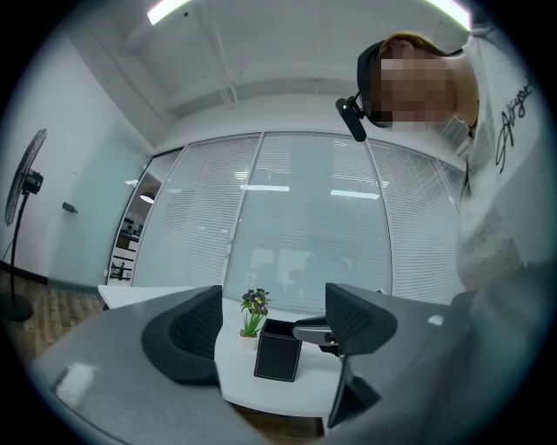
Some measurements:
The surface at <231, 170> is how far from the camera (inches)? 44.4 inches or so.
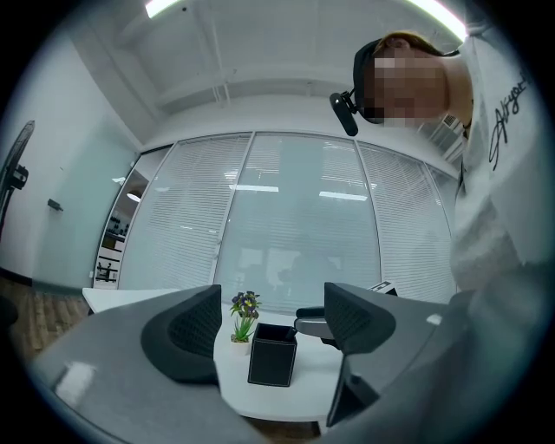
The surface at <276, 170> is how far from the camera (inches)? 40.9 inches or so.
